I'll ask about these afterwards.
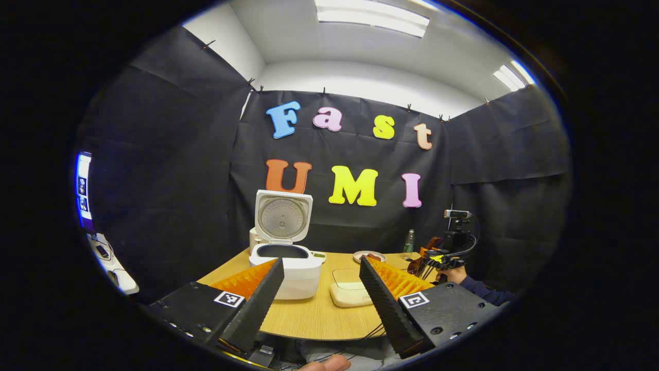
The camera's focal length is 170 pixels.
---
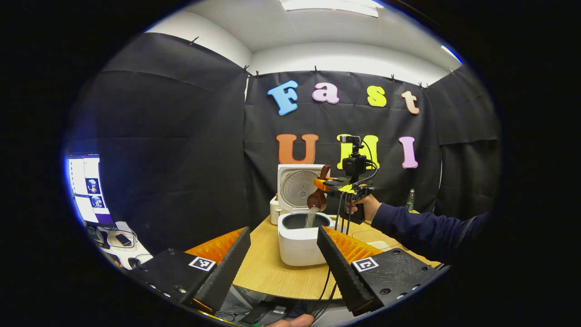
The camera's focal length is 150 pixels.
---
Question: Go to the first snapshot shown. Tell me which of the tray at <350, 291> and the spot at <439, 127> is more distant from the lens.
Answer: The spot at <439, 127>.

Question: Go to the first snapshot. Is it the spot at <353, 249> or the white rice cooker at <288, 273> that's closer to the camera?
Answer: The white rice cooker at <288, 273>.

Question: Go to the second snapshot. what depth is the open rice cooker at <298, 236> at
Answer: 38.8 cm.

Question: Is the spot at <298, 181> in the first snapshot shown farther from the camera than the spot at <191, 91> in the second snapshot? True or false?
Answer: True.

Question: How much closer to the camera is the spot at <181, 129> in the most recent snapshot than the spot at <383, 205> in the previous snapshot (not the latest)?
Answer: 46.9 cm.

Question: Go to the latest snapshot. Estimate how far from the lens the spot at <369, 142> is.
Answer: 95.0 cm.

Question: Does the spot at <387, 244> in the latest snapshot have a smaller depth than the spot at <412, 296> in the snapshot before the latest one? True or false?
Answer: False.

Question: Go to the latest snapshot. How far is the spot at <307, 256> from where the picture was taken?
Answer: 38.6 cm.

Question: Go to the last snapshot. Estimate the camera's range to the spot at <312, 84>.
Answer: 101.4 cm.

